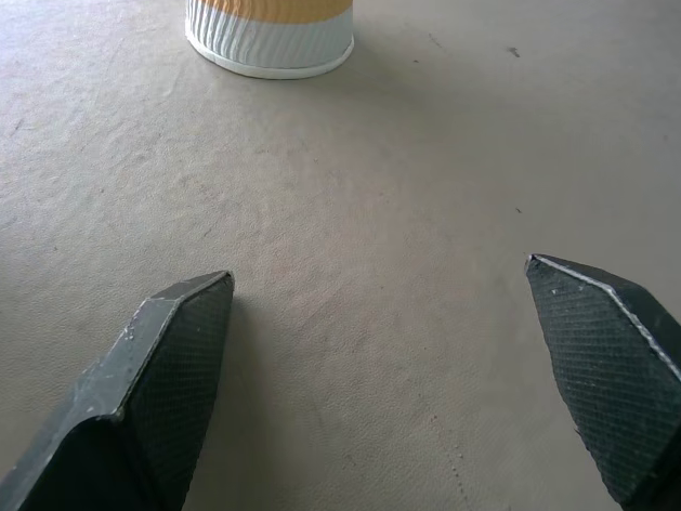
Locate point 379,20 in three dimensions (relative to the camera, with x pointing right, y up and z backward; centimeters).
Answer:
(1.8, 11.1, -20.0)

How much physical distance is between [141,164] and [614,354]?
123 mm

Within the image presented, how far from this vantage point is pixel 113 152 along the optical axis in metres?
0.124

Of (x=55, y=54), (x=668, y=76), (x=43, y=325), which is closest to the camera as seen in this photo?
(x=43, y=325)

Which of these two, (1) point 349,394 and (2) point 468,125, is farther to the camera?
(2) point 468,125

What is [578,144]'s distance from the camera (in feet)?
0.528

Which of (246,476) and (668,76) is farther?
(668,76)

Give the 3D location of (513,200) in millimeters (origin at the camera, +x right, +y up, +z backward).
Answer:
(56, 18, -137)

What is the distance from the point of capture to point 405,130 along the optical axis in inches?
5.93

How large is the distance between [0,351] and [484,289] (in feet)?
0.370

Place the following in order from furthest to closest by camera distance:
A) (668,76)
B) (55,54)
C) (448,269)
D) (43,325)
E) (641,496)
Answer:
1. (668,76)
2. (55,54)
3. (448,269)
4. (43,325)
5. (641,496)

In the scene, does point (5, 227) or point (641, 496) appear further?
point (5, 227)

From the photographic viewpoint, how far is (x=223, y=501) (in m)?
0.078

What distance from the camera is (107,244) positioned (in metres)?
0.106

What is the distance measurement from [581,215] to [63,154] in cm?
15.9

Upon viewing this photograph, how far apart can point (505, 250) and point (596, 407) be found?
58mm

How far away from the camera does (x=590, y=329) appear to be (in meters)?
0.073

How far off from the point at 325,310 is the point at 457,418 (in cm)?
3.9

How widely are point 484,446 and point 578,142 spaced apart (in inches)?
4.97

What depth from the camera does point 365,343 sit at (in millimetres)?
101

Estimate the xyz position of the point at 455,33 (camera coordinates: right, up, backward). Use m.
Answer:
(0.055, 0.107, -0.203)

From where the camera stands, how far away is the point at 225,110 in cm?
14.4

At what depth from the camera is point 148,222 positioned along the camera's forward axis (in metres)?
0.112
